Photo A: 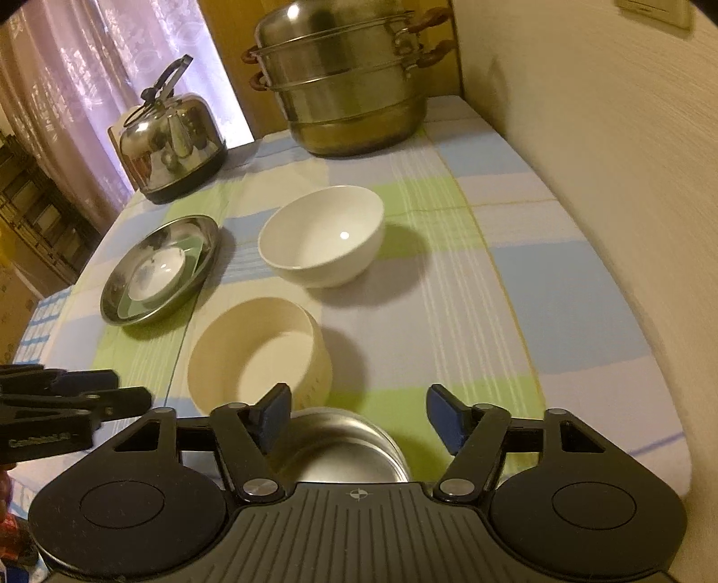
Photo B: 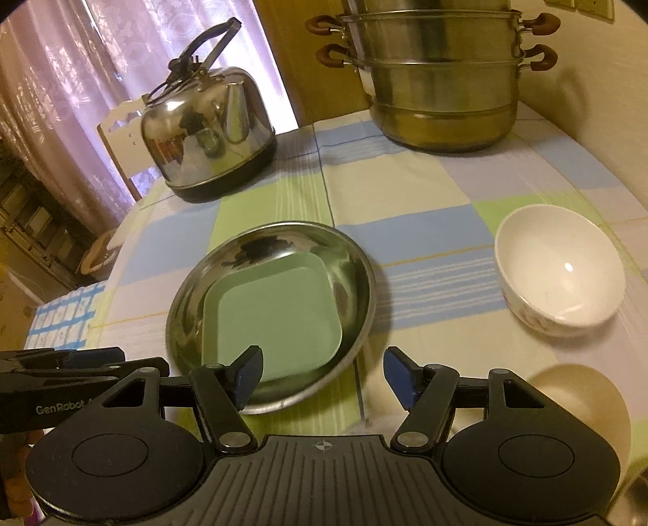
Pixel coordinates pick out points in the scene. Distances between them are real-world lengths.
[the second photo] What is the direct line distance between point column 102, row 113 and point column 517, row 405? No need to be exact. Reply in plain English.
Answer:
Close to 180 cm.
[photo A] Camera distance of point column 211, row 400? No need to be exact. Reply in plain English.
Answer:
The depth is 25 cm.
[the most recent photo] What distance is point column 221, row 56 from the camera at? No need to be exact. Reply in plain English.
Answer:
I'd estimate 103 cm.
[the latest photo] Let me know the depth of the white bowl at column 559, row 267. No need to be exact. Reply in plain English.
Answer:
It's roughly 21 cm from the lens.
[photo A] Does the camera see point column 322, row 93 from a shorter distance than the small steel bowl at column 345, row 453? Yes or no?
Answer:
No.
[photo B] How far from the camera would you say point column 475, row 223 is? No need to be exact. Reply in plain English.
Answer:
30 cm.
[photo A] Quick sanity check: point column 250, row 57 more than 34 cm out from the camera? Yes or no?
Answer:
Yes.
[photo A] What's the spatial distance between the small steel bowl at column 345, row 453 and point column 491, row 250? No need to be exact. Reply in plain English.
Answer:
The distance is about 23 cm.
